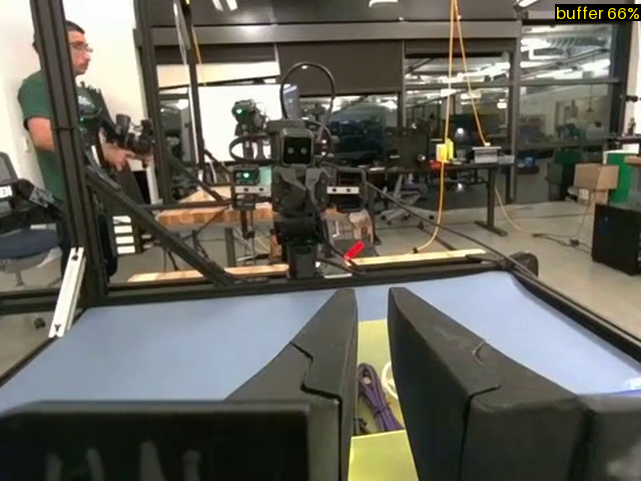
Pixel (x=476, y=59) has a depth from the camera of fourteen feet.
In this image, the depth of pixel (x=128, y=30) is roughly eleven feet.
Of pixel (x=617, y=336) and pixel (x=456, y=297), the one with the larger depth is pixel (x=456, y=297).
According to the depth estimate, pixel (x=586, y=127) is fifteen feet from the camera.
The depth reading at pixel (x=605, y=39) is fourteen feet.
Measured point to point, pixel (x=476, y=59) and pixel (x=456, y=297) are fourteen feet apart.
